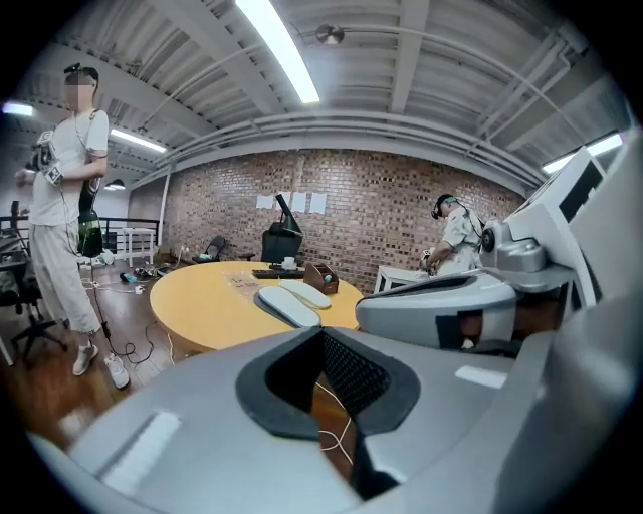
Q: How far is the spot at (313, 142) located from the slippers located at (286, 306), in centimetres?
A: It comes to 252.4cm.
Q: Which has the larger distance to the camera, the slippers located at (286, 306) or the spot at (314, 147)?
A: The spot at (314, 147), it's more distant.
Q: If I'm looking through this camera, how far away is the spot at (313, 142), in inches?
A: I'd say 81.4in.
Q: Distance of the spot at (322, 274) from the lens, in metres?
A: Roughly 0.702m.
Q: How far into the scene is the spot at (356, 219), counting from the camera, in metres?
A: About 2.029m.
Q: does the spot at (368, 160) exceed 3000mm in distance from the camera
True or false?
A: False
